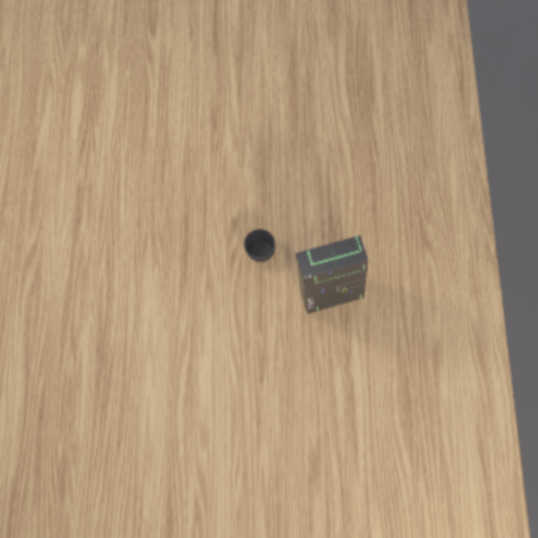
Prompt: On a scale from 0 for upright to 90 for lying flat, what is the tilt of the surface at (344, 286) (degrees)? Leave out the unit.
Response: 0

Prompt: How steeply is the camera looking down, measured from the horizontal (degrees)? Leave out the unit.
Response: 70

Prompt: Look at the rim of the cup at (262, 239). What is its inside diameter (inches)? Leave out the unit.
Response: 1.8

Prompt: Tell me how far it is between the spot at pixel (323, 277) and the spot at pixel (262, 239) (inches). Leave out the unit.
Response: 8.4

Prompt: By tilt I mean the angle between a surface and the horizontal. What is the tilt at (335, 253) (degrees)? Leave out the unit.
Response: 0

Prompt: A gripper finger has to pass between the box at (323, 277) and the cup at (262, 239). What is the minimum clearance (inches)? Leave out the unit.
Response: 2.6

